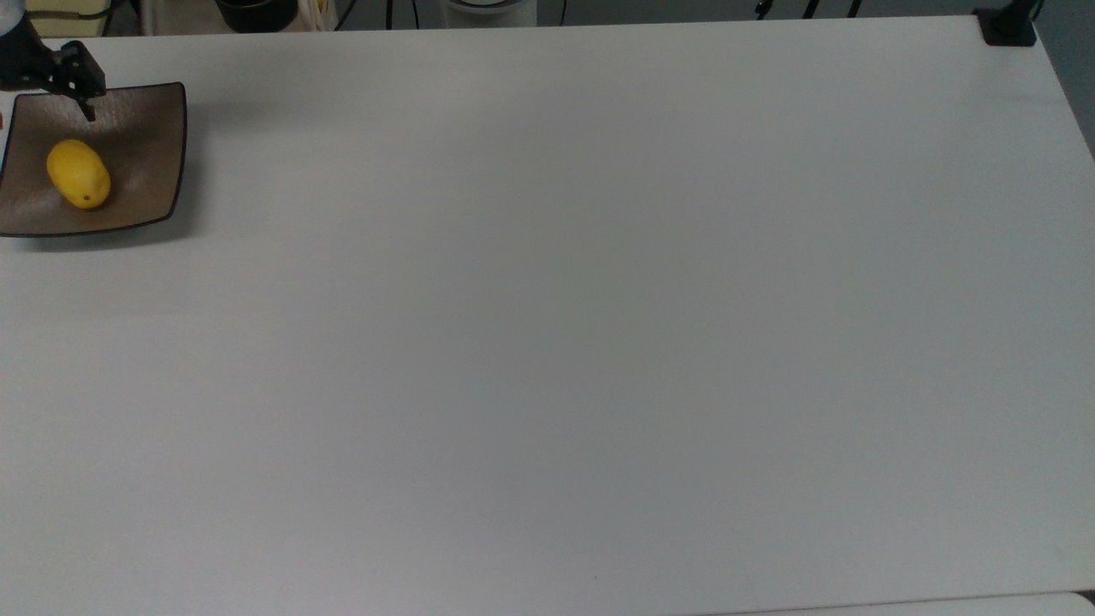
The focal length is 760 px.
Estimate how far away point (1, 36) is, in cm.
70.5
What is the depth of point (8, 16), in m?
0.689
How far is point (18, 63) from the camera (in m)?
0.735
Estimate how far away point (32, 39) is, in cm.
73.9
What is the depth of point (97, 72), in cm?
82.1
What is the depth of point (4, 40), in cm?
70.7
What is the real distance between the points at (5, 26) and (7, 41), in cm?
2.3
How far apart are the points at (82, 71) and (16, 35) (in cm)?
7.5
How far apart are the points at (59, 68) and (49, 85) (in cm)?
2.8
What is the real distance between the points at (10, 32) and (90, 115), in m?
0.151
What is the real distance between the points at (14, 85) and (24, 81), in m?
0.025
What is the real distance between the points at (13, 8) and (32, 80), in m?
0.102
